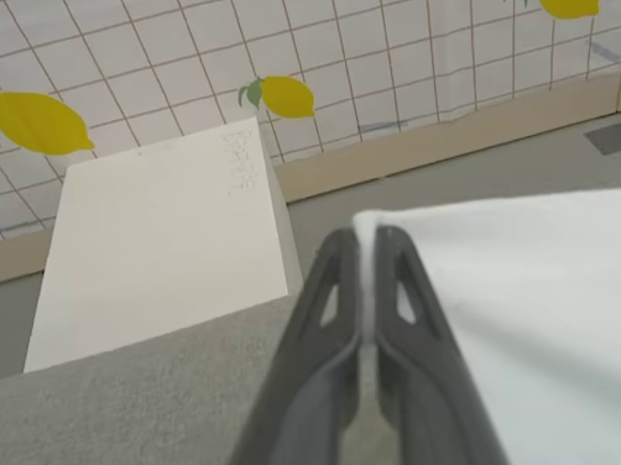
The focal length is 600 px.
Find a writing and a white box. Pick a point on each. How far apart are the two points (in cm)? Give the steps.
Writing: at (241, 157), depth: about 62.8 cm
White box: at (158, 252), depth: about 54.8 cm
Difference across the image: about 11.2 cm
Depth difference = 62.8 - 54.8 = 8.0 cm
Total distance = sqrt(difference across the image^2 + depth difference^2) = sqrt(11.2^2 + 8.0^2) = 13.8 cm
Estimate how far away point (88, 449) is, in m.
0.175
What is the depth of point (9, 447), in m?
0.182
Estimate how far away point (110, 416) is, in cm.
18.3
